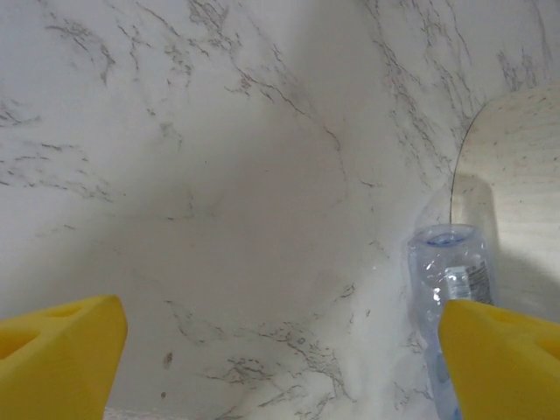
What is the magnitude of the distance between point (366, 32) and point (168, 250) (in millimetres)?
181

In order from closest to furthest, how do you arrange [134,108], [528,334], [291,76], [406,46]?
[528,334] → [134,108] → [291,76] → [406,46]

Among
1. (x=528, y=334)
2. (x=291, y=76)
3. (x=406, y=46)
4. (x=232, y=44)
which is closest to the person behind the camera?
(x=528, y=334)

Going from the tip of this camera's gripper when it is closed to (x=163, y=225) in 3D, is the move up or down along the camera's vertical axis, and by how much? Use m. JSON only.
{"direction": "up", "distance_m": 0.022}

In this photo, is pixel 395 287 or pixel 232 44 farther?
pixel 395 287

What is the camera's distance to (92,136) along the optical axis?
13.5cm

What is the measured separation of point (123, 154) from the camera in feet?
0.467

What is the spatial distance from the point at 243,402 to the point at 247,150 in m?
0.133

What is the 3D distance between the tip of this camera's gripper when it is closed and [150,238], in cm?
8.1

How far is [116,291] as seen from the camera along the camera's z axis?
143 mm

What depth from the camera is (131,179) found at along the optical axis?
0.144 metres

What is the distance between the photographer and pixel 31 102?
0.406 ft

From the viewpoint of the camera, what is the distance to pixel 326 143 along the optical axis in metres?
0.205

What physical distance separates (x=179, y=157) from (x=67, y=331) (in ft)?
0.318

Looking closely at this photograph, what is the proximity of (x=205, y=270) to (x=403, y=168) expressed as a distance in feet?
0.528

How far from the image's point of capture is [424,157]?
0.855 feet

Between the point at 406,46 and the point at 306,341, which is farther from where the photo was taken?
the point at 406,46

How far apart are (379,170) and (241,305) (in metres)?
0.128

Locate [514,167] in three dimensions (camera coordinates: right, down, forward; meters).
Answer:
(0.170, -0.030, 0.245)

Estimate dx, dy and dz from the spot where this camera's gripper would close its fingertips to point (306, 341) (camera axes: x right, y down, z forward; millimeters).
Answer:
(16, 50, 108)

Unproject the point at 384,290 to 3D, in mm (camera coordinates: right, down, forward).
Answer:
(75, 58, 242)

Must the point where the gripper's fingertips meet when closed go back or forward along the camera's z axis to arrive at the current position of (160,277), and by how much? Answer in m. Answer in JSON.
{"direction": "forward", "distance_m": 0.058}

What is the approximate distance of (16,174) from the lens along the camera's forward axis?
0.122 m

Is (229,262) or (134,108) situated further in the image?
(229,262)

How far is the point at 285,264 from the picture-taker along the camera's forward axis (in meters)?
0.192

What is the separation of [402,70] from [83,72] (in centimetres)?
20.2

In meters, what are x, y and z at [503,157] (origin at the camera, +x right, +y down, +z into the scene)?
(0.168, -0.038, 0.254)
